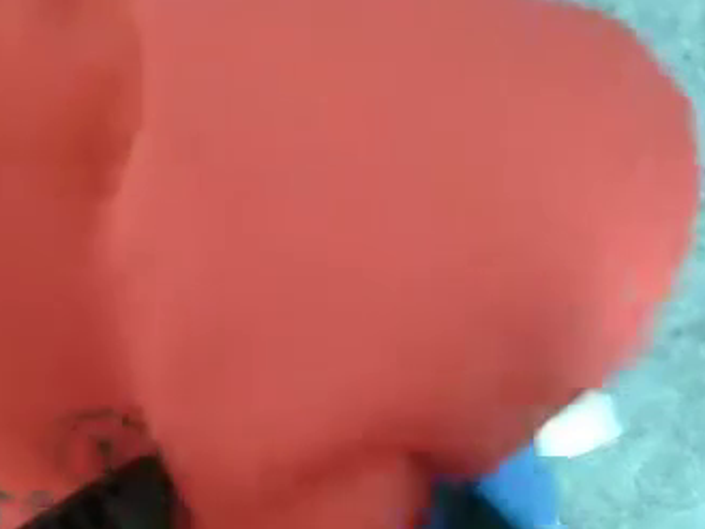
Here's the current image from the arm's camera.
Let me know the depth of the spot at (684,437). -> Approximately 0.18 m.
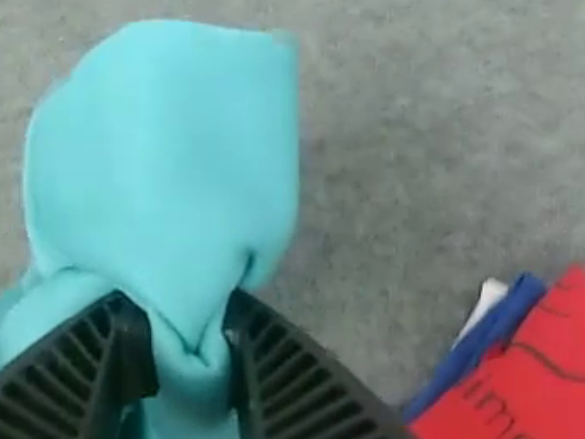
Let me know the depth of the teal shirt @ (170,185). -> Approximately 0.13 m.
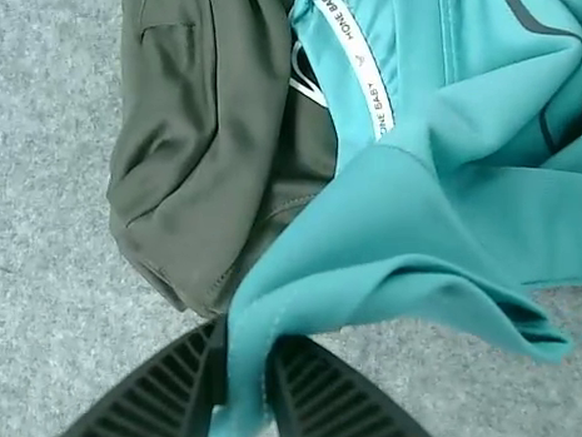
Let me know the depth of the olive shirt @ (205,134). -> Approximately 0.25 m.
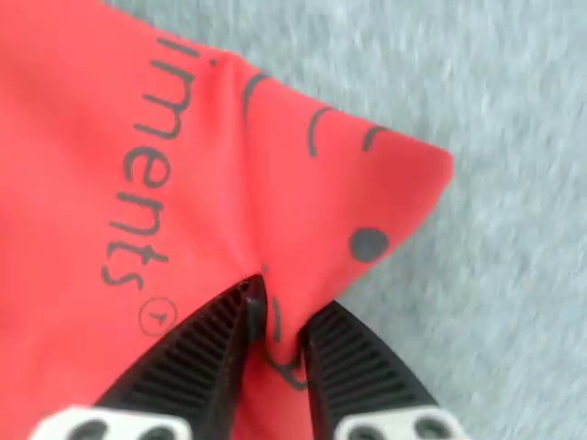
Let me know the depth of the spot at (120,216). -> Approximately 0.13 m.
